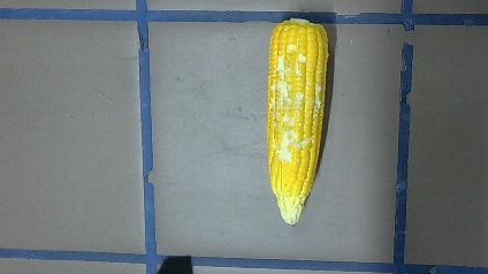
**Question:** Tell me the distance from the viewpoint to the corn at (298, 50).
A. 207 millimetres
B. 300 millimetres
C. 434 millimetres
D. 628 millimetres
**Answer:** C

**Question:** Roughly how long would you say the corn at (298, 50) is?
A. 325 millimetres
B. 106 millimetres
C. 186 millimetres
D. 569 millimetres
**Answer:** C

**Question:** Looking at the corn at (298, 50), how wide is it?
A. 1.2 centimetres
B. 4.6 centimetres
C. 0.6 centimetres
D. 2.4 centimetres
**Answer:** B

